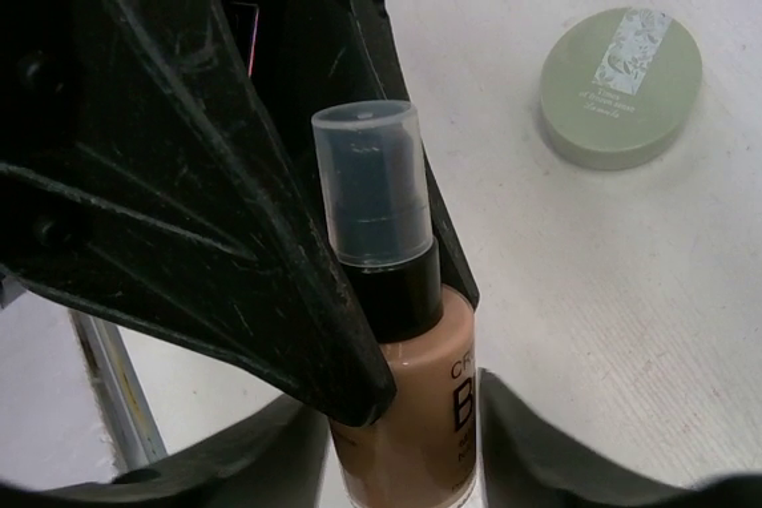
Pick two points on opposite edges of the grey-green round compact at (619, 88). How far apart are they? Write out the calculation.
True size ≈ 7.3 cm
Edges: (543, 88), (698, 88)
Apparent size = 698 − 543 = 155 px
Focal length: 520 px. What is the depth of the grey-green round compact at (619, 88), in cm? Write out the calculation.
Depth = focal length × true size ÷ apparent size = 520 × 7.3 ÷ 155 = 24.5 cm
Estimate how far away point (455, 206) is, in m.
0.30
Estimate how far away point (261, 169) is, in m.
0.08
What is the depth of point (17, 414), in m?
0.37
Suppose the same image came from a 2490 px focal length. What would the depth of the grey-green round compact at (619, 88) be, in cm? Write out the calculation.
Depth = focal length × true size ÷ apparent size = 2490 × 7.3 ÷ 155 = 117.3 cm
